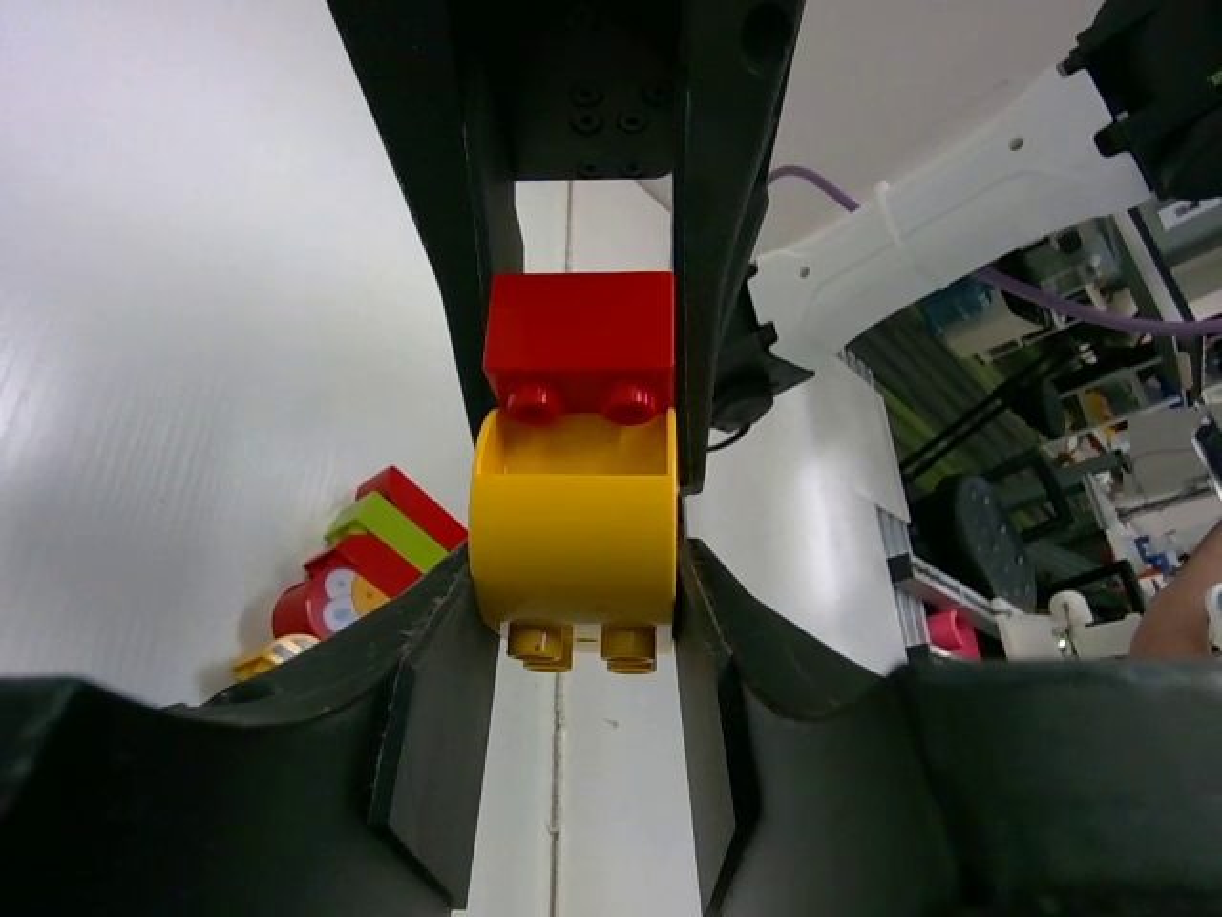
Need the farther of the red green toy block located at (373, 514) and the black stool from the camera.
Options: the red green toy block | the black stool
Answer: the black stool
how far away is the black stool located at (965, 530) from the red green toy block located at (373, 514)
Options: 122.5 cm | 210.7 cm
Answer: 122.5 cm
